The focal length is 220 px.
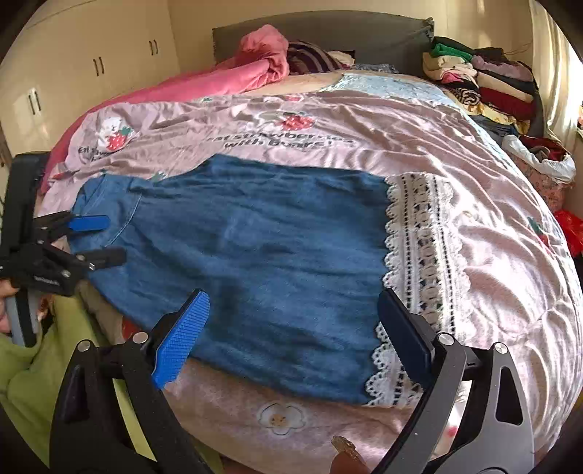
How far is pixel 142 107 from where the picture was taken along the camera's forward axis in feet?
1.770

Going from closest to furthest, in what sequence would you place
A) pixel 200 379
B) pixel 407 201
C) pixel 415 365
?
pixel 415 365
pixel 200 379
pixel 407 201

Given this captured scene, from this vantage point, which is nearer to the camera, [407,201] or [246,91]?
[407,201]

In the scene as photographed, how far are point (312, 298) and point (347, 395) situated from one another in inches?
2.82

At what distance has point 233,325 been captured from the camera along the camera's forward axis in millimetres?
144

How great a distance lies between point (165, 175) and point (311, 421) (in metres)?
0.388

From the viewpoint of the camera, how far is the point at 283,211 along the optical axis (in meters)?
0.212

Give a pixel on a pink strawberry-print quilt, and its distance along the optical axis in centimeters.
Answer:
[364,120], 38.7 centimeters

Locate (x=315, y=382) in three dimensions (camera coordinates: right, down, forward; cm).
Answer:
(1.5, 9.1, 11.4)

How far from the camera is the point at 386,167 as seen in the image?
0.881 ft

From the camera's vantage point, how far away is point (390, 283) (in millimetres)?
150

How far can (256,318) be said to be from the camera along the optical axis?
0.478 ft

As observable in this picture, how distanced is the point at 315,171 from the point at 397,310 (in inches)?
7.54

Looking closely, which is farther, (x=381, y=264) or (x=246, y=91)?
(x=246, y=91)

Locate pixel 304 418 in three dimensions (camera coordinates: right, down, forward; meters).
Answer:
(0.008, 0.120, 0.108)

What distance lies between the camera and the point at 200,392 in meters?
0.126

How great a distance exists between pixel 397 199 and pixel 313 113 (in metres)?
0.336

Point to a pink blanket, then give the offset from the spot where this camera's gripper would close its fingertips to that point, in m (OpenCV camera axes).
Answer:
(251, 69), offset (-0.195, -0.842, 0.751)

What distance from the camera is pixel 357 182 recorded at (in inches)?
8.62
